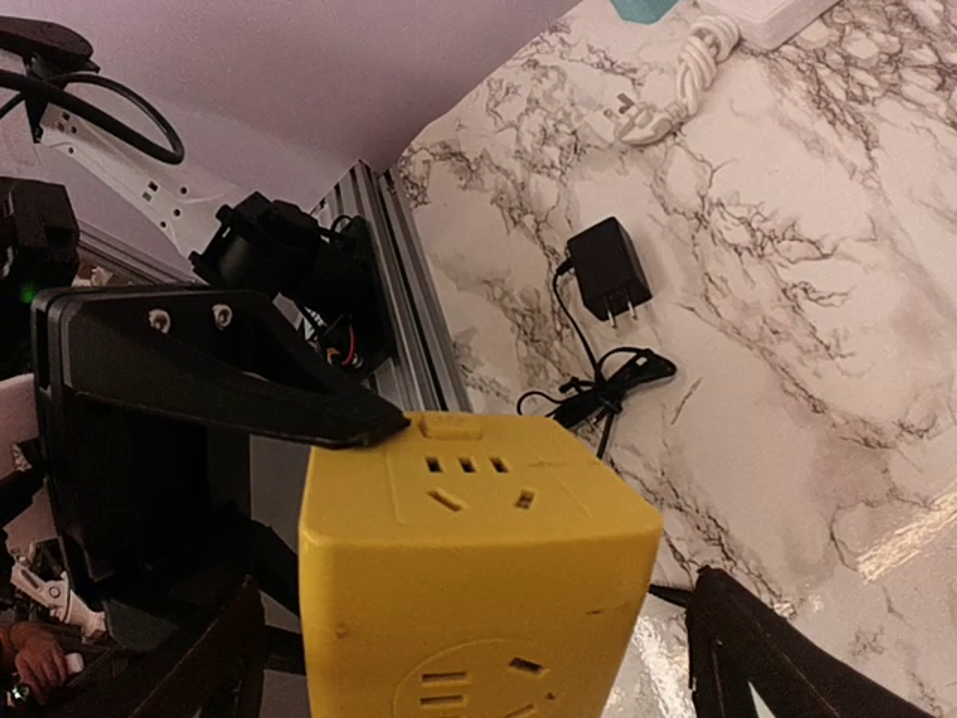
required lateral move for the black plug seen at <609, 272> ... Right
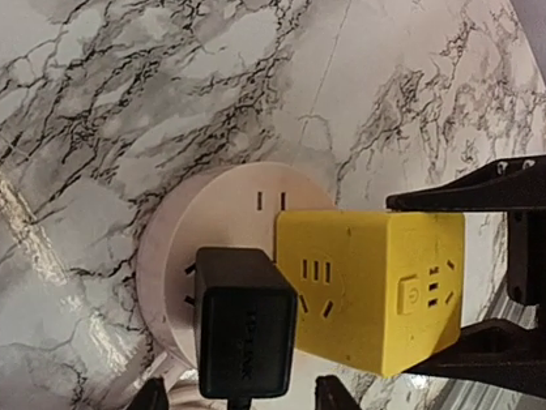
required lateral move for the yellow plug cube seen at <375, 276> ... Right
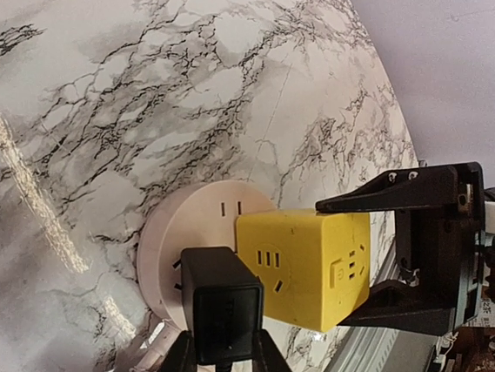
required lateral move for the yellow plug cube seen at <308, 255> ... Right
